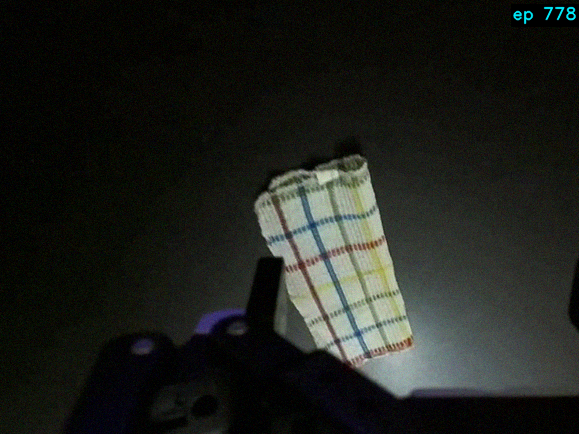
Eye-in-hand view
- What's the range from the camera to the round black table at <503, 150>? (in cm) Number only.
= 57.5
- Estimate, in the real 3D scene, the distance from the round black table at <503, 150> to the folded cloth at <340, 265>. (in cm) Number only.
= 22.6
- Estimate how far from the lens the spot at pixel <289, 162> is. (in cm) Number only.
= 55.7
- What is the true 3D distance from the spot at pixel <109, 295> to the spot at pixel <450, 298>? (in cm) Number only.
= 41.2
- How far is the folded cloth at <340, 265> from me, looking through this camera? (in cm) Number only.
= 62.0
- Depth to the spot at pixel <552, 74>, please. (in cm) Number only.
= 54.1
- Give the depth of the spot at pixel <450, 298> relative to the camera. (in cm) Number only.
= 66.6
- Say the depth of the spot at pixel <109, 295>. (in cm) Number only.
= 61.0
